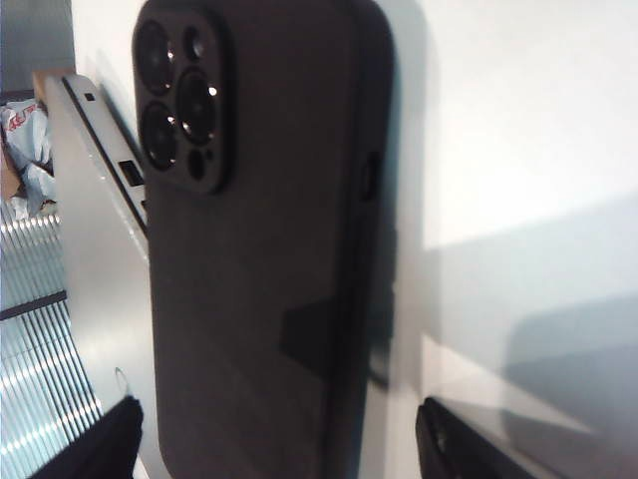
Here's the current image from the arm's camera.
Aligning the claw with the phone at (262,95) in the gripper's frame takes 0.4 cm to the left and 5.8 cm up.
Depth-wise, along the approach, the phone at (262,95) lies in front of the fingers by 3.1 cm.
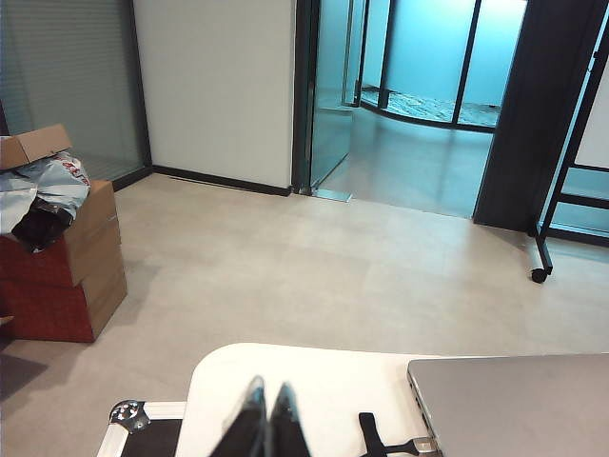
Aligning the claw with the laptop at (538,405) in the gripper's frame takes 20.4 cm to the right and 23.8 cm down.
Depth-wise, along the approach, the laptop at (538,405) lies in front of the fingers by 19.5 cm.
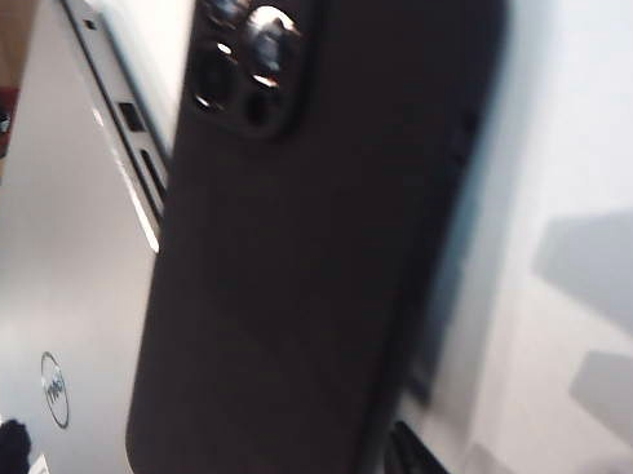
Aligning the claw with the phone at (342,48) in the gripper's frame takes 2.3 cm to the right and 4.9 cm up.
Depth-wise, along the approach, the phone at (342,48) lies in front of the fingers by 5.6 cm.
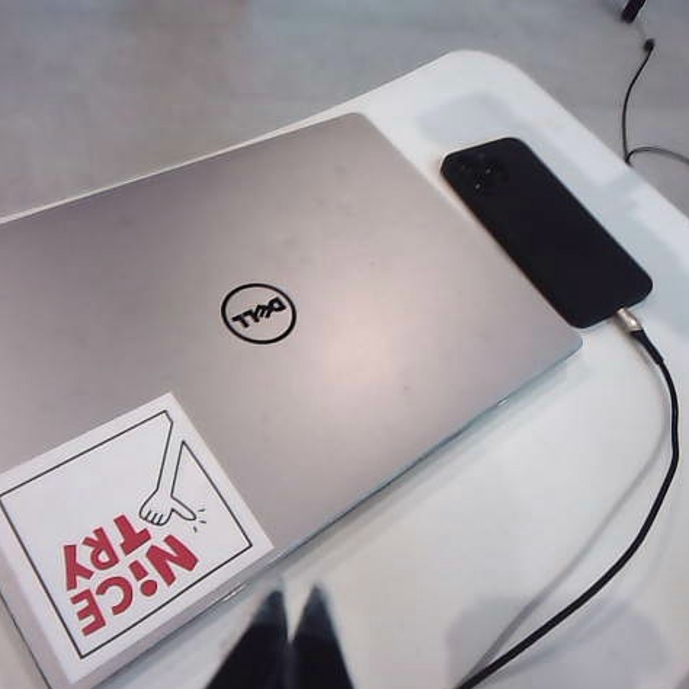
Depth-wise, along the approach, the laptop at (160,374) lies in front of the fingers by 21.1 cm.
